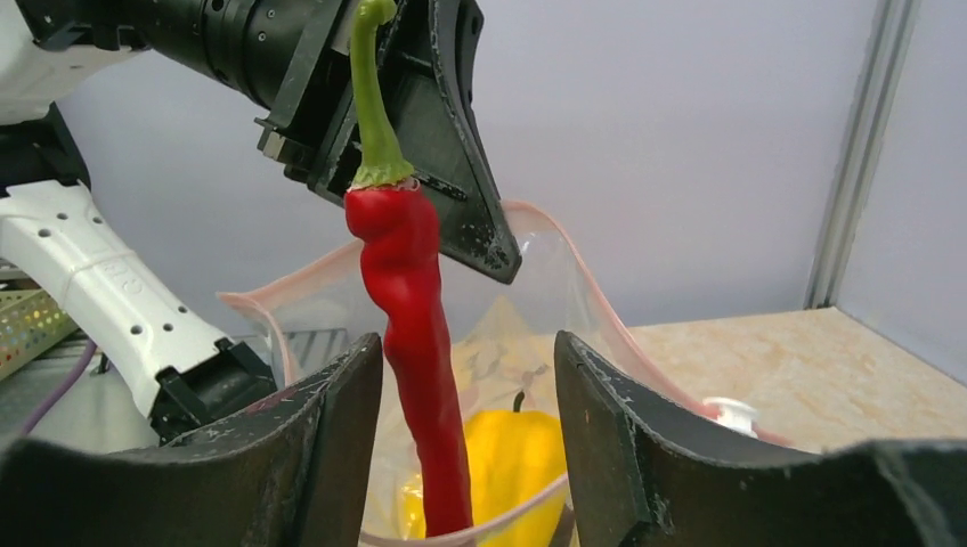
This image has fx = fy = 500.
Q: What distance separates the red chili @ 413,331 from the camera?
A: roughly 0.133 metres
Q: Do I correct left or right to get aligned with the red chili @ 413,331?
A: left
